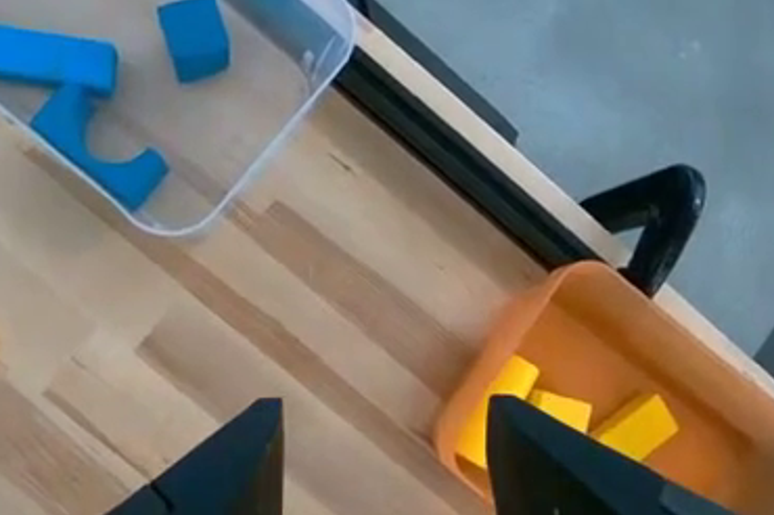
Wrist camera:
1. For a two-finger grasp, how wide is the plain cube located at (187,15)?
3cm.
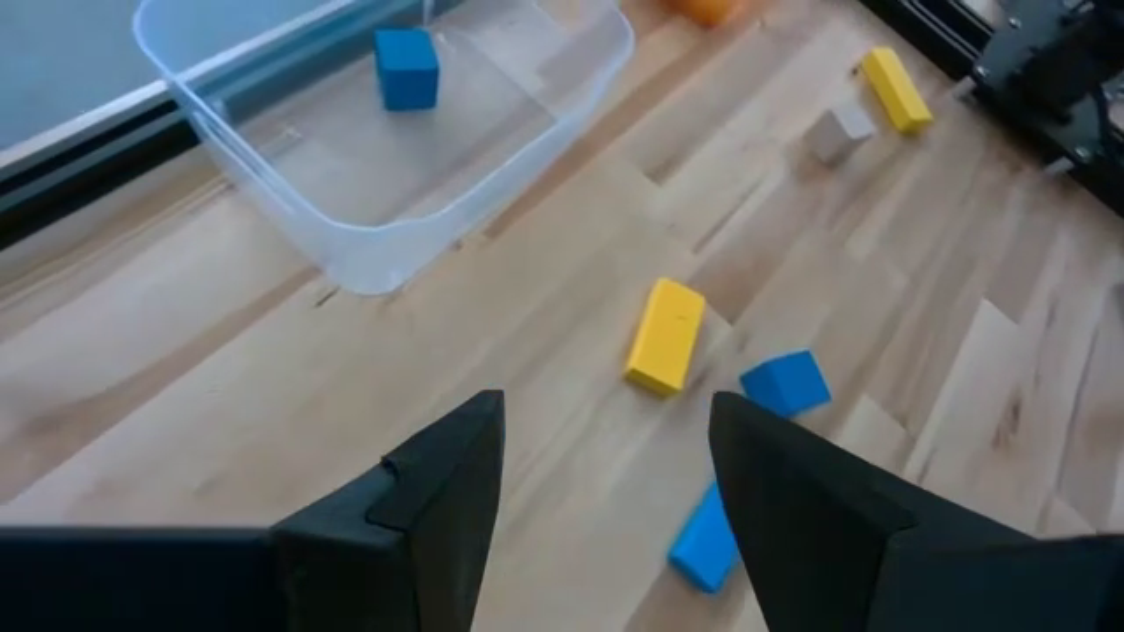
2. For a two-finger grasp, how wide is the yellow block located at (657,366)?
3cm.
